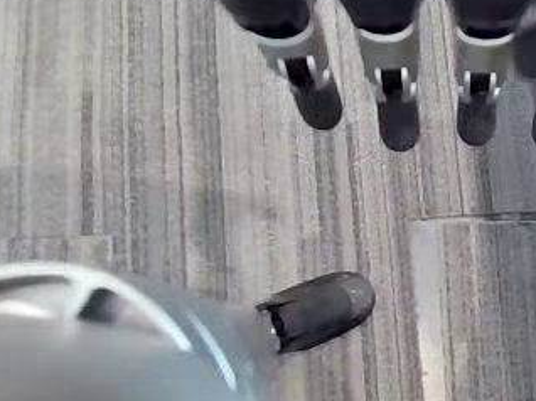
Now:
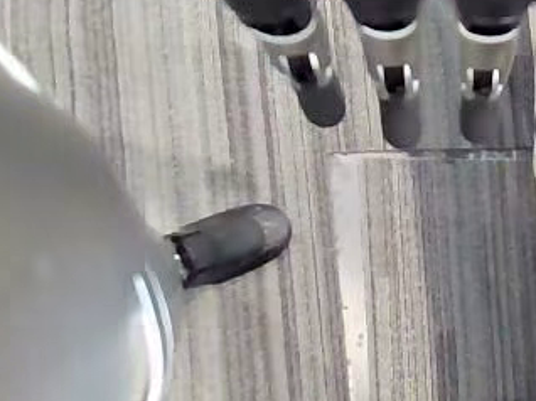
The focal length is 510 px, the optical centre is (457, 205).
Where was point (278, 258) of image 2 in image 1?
[362, 324]
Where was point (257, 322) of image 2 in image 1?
[340, 388]
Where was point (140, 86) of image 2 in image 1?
[240, 160]
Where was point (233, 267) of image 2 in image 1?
[321, 334]
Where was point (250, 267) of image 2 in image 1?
[336, 333]
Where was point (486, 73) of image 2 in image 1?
on the gripper
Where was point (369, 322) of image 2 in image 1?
[449, 389]
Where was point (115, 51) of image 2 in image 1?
[219, 128]
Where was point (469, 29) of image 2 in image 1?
on the gripper
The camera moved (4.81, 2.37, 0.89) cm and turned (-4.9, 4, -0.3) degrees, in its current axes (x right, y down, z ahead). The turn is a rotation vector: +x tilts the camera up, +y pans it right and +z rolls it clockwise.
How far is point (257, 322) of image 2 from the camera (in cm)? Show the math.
Match in image 1: (340, 388)
Lens distortion: small
Corrected for the turn = (340, 388) rotated by (4.9, -4, 0.3) degrees = (305, 342)
Shift in x = 305 - 257 = 48 px
Pixels from centre = 305 - 457 = -152 px
Depth = (focal length * move right - pixels from centre * move ahead) / shift = (510 * 4.81 - (-152) * 0.89) / 48 = (2453.1 - (-135.28)) / 48 = 2588.38 / 48 = 53.9 cm
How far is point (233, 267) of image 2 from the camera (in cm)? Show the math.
Match in image 1: (321, 334)
Lens distortion: small
Corrected for the turn = (321, 334) rotated by (4.9, -4, 0.3) degrees = (284, 290)
Shift in x = 284 - 233 = 51 px
Pixels from centre = 284 - 457 = -173 px
Depth = (focal length * move right - pixels from centre * move ahead) / shift = (510 * 4.81 - (-173) * 0.89) / 51 = (2453.1 - (-153.97)) / 51 = 2607.07 / 51 = 51.1 cm
